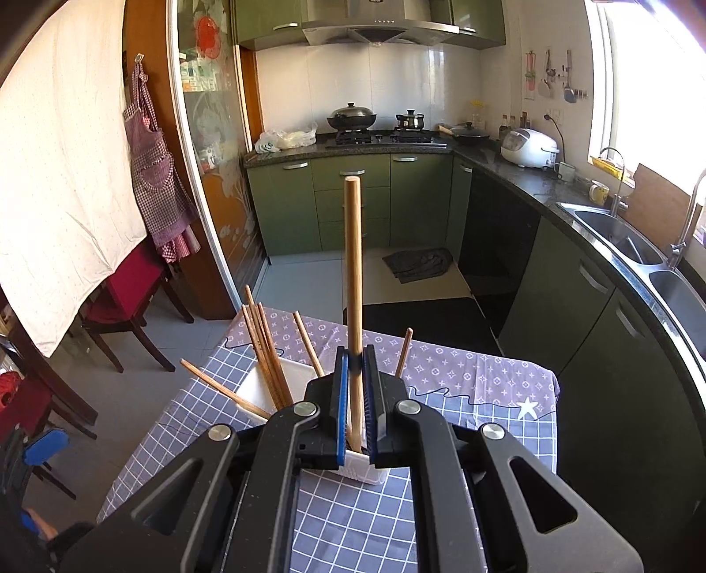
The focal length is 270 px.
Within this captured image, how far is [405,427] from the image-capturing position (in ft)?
0.24

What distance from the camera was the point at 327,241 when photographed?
73.04 inches

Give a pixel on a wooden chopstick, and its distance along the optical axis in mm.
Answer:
(353, 264), 107 mm

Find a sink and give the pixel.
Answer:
[618,229]

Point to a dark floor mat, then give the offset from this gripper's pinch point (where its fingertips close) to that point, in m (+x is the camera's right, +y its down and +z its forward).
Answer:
(419, 264), offset (0.474, -0.217, 1.696)

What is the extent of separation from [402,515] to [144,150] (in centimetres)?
138.3

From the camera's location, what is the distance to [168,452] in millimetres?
294

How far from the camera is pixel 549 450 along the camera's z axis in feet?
0.85

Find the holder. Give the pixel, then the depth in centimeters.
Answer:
(260, 388), 24.0 centimeters

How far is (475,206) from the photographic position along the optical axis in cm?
129.1

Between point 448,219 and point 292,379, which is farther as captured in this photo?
point 448,219

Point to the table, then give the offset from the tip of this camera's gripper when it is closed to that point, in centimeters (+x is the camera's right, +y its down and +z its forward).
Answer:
(486, 388), offset (20.7, 11.4, 23.3)

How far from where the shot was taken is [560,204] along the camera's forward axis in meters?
0.72

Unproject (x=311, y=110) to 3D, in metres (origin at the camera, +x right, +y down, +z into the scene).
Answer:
(-0.288, -1.339, 1.683)

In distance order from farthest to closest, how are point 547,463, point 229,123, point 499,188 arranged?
point 229,123, point 499,188, point 547,463

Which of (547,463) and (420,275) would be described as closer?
(547,463)

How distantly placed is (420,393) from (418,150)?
1.49 meters

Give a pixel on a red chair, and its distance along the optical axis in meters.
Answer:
[128,286], 0.966 meters

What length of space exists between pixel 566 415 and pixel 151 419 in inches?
70.95

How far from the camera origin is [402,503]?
0.819ft

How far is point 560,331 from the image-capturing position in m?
0.70

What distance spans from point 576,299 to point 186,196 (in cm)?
153.8

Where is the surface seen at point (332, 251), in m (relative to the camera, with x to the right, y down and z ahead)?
(-0.131, -0.282, 1.910)
